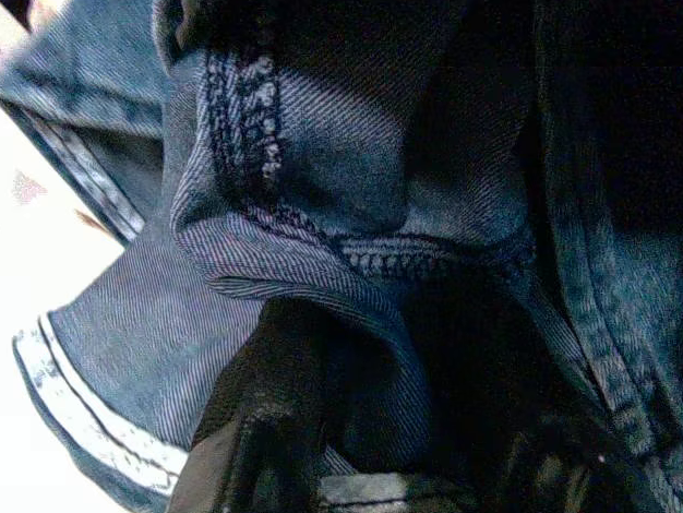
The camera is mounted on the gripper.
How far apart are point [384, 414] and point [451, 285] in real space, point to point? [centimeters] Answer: 2.7 centimeters
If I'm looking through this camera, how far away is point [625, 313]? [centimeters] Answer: 8.6 centimeters
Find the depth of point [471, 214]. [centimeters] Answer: 8.3 centimeters
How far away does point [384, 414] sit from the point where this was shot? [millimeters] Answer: 78 millimeters
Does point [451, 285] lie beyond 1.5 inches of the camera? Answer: yes
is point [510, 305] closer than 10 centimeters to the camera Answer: yes
